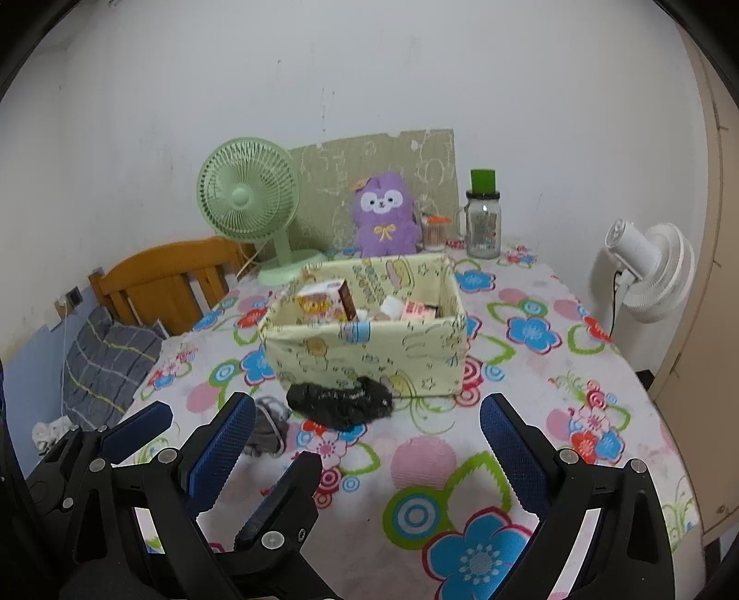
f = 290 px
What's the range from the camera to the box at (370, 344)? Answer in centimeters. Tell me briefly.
25.1 centimetres, roughly.

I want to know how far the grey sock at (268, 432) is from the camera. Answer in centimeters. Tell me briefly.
24.4 centimetres or so.

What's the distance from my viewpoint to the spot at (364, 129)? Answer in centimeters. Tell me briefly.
Roughly 57.2 centimetres from the viewpoint.

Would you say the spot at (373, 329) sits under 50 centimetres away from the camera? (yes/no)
yes

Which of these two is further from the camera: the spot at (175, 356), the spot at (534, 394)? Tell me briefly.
Probably the spot at (175, 356).

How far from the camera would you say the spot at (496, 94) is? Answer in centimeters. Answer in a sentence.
The camera is 47.3 centimetres from the spot at (496, 94).

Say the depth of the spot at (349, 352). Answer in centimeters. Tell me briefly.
About 26.1 centimetres.

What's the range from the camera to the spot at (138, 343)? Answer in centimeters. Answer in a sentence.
That's 77.8 centimetres.

